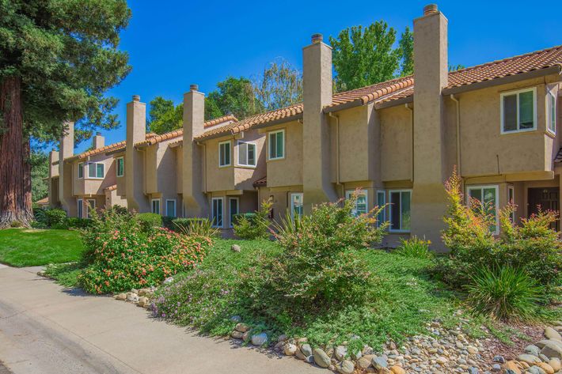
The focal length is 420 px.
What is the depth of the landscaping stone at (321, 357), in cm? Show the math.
Edges: (312, 350), (329, 367)
Physical size ≈ 33.5 cm
Size in the image = √((329 − 312)² + (367 − 350)²) = 24 px
Distance = focal length × physical size ÷ size in the image = 420 × 33.5 ÷ 24 = 586.2 cm
